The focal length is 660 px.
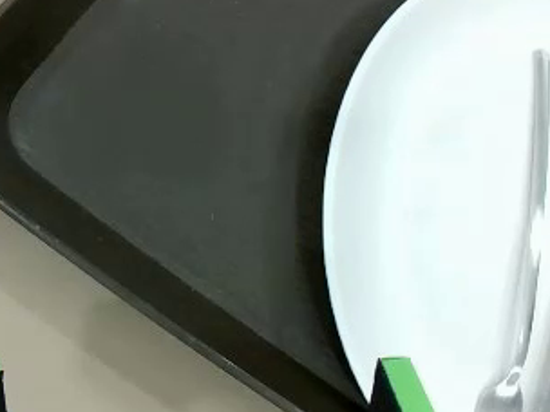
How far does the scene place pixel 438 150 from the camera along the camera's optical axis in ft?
0.93

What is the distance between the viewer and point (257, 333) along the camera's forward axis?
9.88 inches

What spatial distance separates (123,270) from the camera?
0.23 meters

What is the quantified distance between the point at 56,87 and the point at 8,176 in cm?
3.9

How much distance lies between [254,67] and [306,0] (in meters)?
0.04

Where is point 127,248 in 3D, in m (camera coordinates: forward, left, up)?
(0.238, 0.054, -0.016)

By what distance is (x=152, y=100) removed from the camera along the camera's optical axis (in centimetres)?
24.6

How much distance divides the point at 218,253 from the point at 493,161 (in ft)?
0.44

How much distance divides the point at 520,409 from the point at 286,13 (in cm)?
20.8

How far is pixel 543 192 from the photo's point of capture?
0.972 ft

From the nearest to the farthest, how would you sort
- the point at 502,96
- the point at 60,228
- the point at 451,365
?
1. the point at 60,228
2. the point at 451,365
3. the point at 502,96

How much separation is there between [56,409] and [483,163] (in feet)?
0.68

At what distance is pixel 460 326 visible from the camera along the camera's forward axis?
0.902 ft

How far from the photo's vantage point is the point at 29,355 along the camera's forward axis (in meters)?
0.23

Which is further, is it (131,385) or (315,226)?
(315,226)

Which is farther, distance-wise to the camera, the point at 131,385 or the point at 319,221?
the point at 319,221

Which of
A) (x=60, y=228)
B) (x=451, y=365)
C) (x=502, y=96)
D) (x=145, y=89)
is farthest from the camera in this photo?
(x=502, y=96)

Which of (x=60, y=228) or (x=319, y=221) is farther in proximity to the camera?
(x=319, y=221)

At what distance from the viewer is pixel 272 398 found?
0.24m

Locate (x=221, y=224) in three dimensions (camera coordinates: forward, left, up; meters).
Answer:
(0.250, 0.020, -0.007)

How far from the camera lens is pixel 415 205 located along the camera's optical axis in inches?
10.69

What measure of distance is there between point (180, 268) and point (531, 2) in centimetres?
21.7

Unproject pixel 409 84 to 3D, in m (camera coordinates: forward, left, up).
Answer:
(0.279, -0.059, 0.053)
